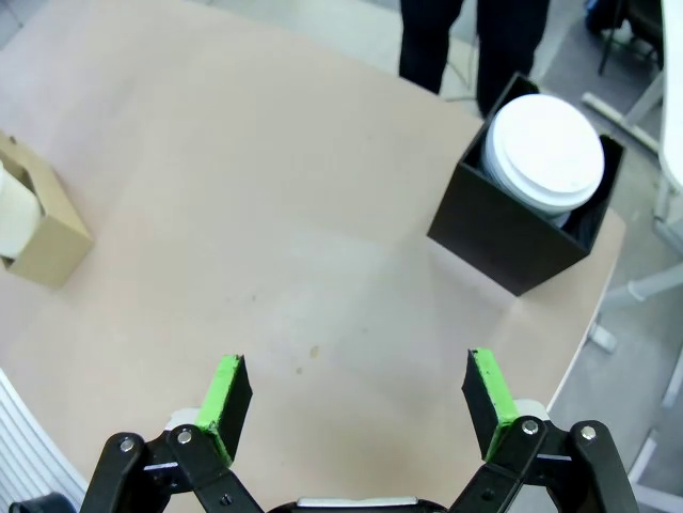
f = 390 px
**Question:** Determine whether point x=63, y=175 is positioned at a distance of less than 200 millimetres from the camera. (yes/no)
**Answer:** no

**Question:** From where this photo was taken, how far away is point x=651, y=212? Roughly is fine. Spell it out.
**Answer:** one thousand three hundred nine millimetres

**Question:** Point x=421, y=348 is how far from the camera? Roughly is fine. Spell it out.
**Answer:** three hundred fifty millimetres

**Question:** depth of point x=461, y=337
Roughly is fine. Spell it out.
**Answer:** three hundred fifty millimetres

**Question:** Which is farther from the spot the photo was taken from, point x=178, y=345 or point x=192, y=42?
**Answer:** point x=192, y=42

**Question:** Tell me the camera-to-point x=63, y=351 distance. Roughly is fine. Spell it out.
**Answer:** three hundred sixty-three millimetres

